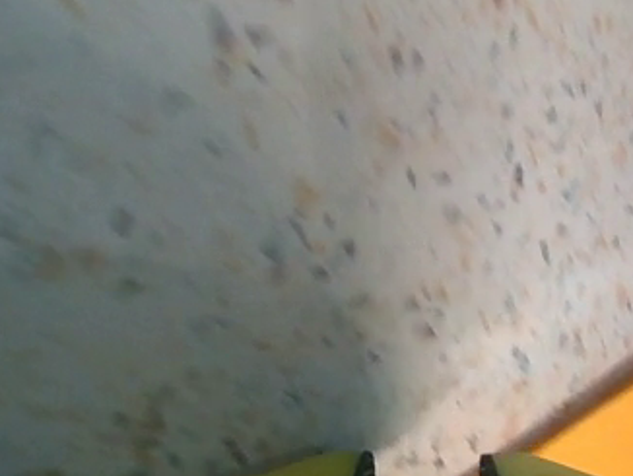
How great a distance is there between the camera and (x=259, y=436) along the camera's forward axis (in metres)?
0.087

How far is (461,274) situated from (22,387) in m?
0.056

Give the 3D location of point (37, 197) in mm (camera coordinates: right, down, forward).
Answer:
(-24, -4, 68)

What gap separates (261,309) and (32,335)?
2.3 cm

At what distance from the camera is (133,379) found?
77 millimetres

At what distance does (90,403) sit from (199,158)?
0.025m

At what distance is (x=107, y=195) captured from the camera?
72 millimetres

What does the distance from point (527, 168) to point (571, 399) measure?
44 mm

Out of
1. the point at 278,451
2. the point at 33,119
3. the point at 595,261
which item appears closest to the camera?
the point at 33,119

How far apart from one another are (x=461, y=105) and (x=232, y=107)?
0.108ft

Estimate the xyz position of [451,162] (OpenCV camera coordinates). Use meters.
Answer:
(0.018, -0.010, 0.097)

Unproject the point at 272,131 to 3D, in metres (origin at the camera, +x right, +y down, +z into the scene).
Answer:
(-0.004, -0.011, 0.080)

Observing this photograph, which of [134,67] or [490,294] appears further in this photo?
[490,294]

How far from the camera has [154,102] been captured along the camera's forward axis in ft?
0.237

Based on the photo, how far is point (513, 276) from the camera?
0.108 m

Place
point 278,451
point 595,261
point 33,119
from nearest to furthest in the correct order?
point 33,119 → point 278,451 → point 595,261

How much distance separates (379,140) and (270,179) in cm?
1.5

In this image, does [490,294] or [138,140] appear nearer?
[138,140]

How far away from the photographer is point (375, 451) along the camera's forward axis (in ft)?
0.324

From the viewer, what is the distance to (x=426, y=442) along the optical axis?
0.104m

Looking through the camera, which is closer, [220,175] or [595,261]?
[220,175]

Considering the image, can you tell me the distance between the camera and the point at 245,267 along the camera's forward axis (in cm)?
8.2

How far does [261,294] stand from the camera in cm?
8.4
